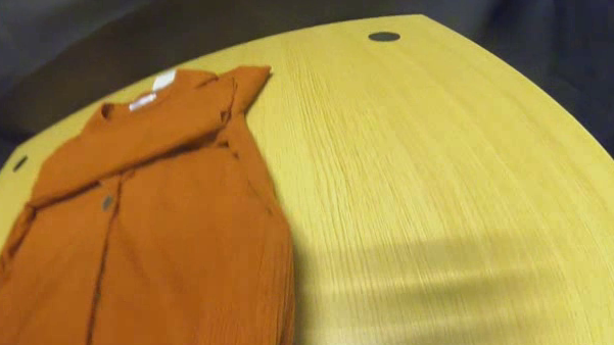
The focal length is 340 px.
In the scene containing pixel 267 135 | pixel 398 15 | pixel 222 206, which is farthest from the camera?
pixel 398 15

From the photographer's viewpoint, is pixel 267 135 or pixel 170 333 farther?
pixel 267 135

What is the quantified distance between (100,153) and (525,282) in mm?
507

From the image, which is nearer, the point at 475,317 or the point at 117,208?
the point at 475,317

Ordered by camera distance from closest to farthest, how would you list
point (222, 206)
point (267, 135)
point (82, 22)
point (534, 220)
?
point (534, 220), point (222, 206), point (267, 135), point (82, 22)

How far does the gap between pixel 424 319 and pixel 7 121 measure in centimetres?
95.8

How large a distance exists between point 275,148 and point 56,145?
52.2 cm

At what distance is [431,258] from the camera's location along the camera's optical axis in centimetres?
21.7

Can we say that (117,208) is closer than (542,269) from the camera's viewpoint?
No

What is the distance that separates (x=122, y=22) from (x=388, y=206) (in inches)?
24.74

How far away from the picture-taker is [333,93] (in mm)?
410

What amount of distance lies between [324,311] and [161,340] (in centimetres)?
12.5

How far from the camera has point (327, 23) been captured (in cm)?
62.9

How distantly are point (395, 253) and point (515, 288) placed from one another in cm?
9.6

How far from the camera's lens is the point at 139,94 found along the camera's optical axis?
584 mm

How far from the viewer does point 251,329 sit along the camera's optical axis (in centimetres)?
18.9

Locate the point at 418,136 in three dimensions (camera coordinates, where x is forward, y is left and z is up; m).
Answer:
(0.319, -0.111, 0.045)

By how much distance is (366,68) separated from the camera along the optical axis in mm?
448

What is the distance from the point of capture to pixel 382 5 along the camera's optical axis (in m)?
0.601

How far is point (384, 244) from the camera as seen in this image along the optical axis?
234 millimetres

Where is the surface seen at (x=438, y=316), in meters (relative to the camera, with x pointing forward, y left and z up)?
(0.183, -0.090, -0.100)

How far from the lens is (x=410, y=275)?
8.30 inches

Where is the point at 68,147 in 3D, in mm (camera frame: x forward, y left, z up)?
(447, 388, 72)
